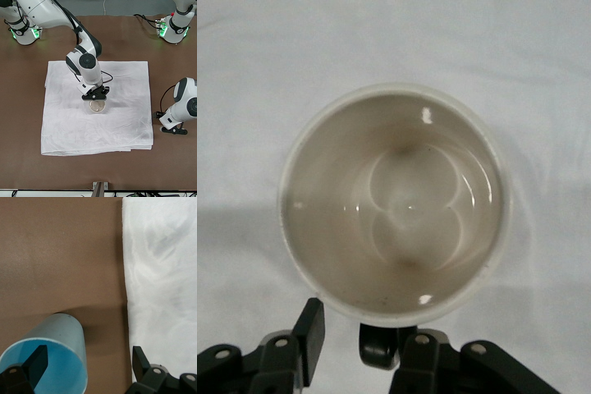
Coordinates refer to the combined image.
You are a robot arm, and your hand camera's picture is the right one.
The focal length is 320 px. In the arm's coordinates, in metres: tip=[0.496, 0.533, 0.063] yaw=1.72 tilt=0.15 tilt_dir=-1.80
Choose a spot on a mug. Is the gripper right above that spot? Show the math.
Mug: pixel (395, 201)
Where the gripper would land: (359, 313)
Gap right in the picture ≈ 0.015 m
Gap up in the picture ≈ 0.055 m
Picture right, in the arm's axes = (cos(yaw), sin(yaw)) = (cos(1.72), sin(1.72)) = (-0.149, 0.989)
Picture up, in the arm's axes = (-sin(yaw), cos(yaw)) = (-0.989, -0.149)
Move = gap right × picture right + gap up × picture up = 0.015 × (-0.149, 0.989) + 0.055 × (-0.989, -0.149) = (-0.057, 0.007) m
Goal = tip + move = (0.496, 0.533) + (-0.057, 0.007) = (0.439, 0.540) m
Distance to move = √((-0.057)² + 0.007²) = 0.057 m
Lined up (within 0.02 m)? 0.057 ≥ 0.02, so no
